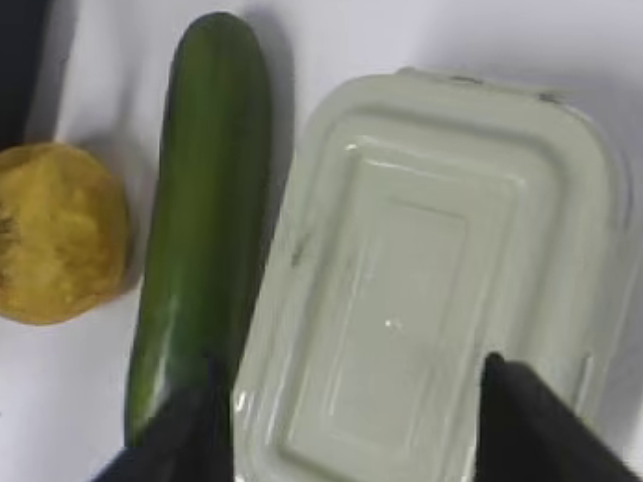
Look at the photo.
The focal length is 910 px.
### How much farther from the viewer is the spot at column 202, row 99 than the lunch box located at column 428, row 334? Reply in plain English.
by 82 mm

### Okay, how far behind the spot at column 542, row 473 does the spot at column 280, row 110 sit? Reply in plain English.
The spot at column 280, row 110 sits 263 mm further back.

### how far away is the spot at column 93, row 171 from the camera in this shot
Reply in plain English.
It's roughly 369 mm from the lens.

